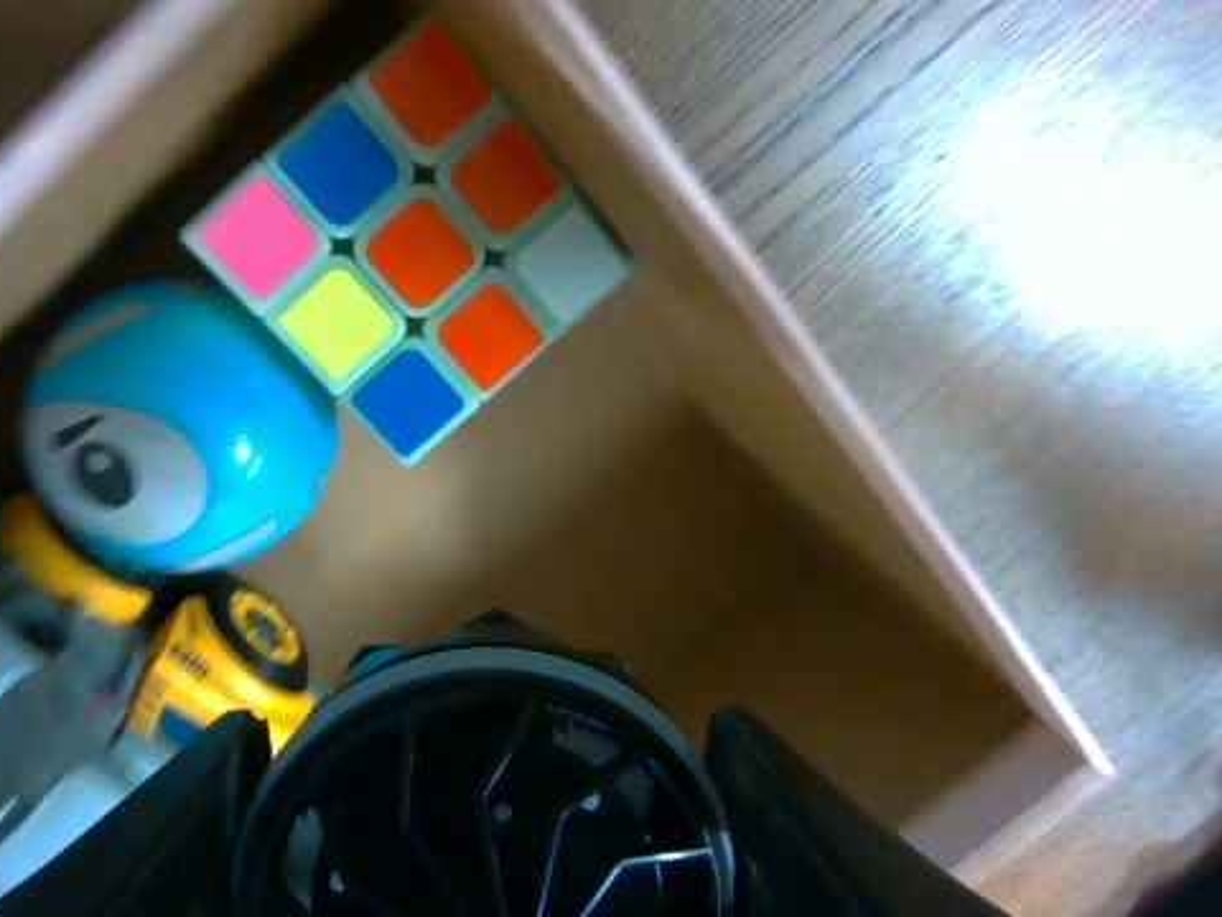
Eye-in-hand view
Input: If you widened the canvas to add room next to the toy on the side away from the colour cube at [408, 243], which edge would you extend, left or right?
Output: left
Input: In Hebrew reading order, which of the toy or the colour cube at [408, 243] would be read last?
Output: the toy
